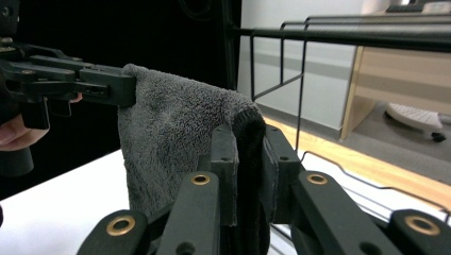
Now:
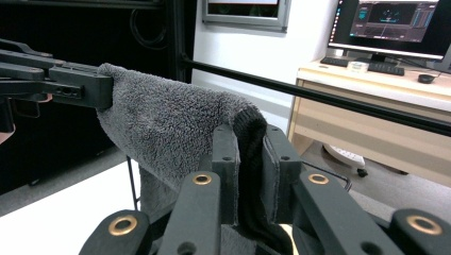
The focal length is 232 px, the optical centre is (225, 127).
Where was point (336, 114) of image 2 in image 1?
[408, 68]
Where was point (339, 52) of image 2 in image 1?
[406, 1]
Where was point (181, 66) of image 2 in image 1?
[229, 35]
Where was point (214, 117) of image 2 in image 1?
moved
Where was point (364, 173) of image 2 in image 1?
[441, 138]
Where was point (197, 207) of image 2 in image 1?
on the gripper
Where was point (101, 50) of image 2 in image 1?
[154, 25]
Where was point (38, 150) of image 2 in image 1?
[107, 125]
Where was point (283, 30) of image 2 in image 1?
out of view
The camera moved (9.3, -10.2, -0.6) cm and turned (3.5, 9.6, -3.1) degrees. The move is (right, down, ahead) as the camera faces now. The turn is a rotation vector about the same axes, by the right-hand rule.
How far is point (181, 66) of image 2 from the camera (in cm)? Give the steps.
In image 1: (229, 35)
Lens distortion: small
Corrected for the turn = (229, 35) rotated by (-3.5, -9.6, 3.1) degrees = (195, 50)
Shift in y = 50 - 66 = -16 px
Pixels from centre = 50 - 127 = -77 px
Depth = (focal length × move down - pixels from centre × move ahead) / shift = (232 × (-10.2) - (-77) × (-0.6)) / (-16) = (-2366.4 - 46.2) / (-16) = -2412.6 / (-16) = 150.8 cm
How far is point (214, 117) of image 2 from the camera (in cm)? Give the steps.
In image 1: it moved, so can't triangulate
Depth ≈ 10.5 cm
